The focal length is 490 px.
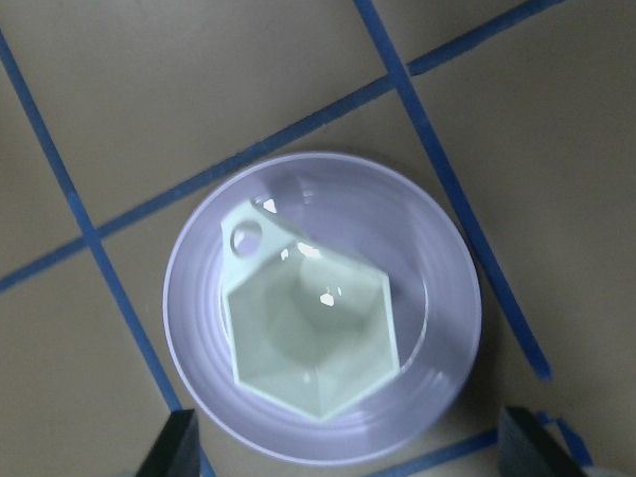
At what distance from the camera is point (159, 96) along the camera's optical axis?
1.092ft

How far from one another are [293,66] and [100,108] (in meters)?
0.139

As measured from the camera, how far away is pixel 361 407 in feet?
1.079

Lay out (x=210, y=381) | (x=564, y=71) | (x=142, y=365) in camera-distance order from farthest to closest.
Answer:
(x=142, y=365) → (x=210, y=381) → (x=564, y=71)

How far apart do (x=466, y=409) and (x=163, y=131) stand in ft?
0.904

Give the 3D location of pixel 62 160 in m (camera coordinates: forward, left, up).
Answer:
(0.348, 0.182, 0.056)

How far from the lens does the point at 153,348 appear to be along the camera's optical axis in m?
0.351

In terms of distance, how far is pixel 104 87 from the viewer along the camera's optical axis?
338mm

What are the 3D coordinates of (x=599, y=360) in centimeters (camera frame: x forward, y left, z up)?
(30.8, -17.6, -7.7)

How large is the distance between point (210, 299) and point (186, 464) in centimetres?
20.8

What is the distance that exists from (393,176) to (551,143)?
9.9 cm

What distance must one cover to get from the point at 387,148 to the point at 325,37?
8.2cm

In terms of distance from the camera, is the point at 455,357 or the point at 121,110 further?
the point at 121,110

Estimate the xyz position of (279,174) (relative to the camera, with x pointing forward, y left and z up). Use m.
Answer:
(0.312, 0.025, 0.041)

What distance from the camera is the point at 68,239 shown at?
35.2cm

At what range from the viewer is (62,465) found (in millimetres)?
370

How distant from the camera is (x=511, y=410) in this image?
0.462 ft

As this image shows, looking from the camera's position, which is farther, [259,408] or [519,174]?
[259,408]

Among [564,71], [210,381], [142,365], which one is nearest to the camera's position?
[564,71]

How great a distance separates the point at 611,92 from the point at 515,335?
15.9cm

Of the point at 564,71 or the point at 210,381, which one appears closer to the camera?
the point at 564,71

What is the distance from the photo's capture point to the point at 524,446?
128 millimetres

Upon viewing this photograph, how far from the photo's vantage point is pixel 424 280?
12.26 inches
